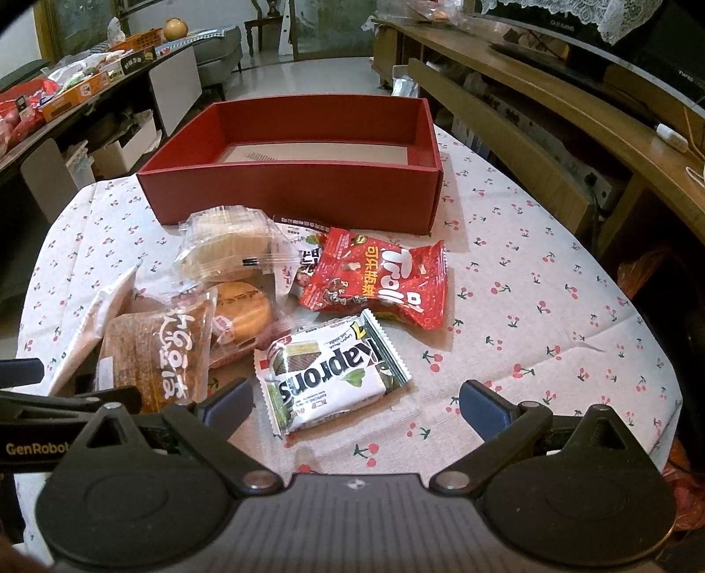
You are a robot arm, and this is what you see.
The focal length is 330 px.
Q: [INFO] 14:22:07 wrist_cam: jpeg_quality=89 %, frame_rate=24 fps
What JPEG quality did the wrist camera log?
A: The wrist camera logged a JPEG quality of 89 %.
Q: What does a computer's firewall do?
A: Filters network traffic to block unwanted connections
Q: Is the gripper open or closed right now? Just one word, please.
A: Open
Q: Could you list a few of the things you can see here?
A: Wrapped snacks, red box, cherry-print tablecloth, TV, wooden cabinet
Q: By what amount is the tablecloth @ (x=551, y=287) deeper than the orange-brown packet @ (x=153, y=357)?
A: 98mm.
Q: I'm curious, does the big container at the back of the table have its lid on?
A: No, its top is open
